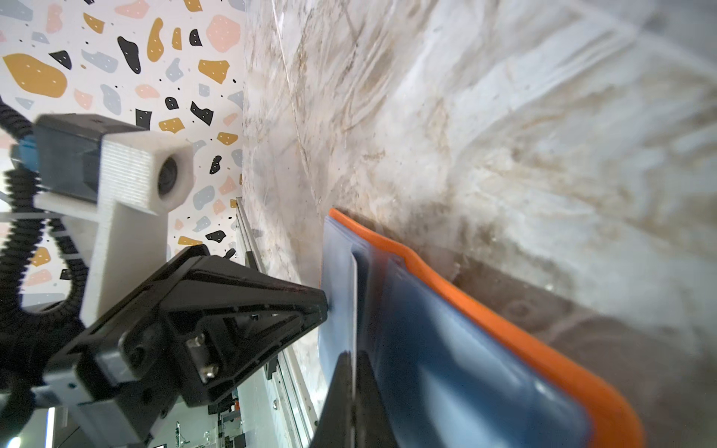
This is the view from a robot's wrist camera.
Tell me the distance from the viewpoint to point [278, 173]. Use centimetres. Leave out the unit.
28.3
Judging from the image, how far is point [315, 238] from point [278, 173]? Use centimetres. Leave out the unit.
12.2
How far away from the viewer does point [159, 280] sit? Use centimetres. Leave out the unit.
14.2
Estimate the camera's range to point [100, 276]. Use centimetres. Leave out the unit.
11.3
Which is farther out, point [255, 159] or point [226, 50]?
point [226, 50]
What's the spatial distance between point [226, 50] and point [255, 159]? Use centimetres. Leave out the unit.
26.6
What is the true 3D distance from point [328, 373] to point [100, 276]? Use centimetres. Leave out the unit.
12.6
